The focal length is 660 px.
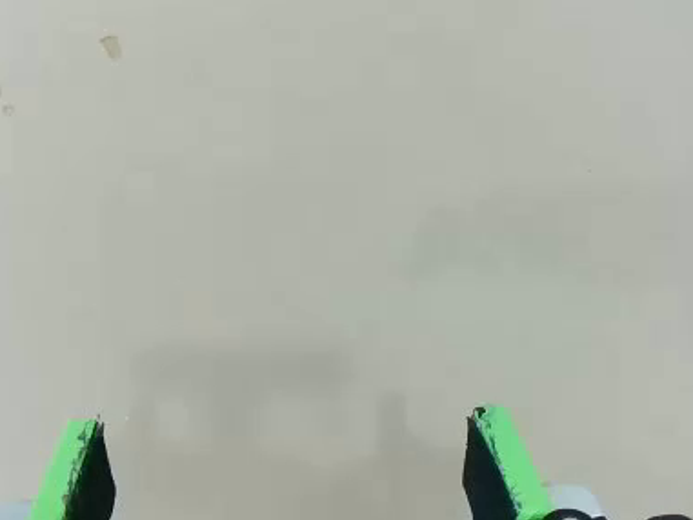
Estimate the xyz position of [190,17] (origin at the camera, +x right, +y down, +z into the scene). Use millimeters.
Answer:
(-66, -105, 264)

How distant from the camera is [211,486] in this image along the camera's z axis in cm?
24.5

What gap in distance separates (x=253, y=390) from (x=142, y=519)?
0.236 feet

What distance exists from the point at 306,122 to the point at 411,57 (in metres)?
0.05

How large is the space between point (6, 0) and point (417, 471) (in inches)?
11.06

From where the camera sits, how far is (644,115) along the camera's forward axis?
255mm

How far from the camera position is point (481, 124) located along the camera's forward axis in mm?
256

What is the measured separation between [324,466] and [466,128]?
143mm

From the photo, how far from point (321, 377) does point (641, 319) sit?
13.0cm

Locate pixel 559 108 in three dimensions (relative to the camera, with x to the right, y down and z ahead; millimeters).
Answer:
(88, -62, 256)

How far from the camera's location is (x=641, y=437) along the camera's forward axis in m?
0.24

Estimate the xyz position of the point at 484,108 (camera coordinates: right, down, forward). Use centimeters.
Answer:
(5.6, -6.1, 25.7)

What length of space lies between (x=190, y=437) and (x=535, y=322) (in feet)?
0.47

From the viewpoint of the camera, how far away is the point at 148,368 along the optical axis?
0.820ft

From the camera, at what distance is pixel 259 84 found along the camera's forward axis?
260mm

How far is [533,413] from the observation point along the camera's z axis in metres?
0.24

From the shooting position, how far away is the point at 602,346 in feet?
0.81

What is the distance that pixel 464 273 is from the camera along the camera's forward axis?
25.0 cm
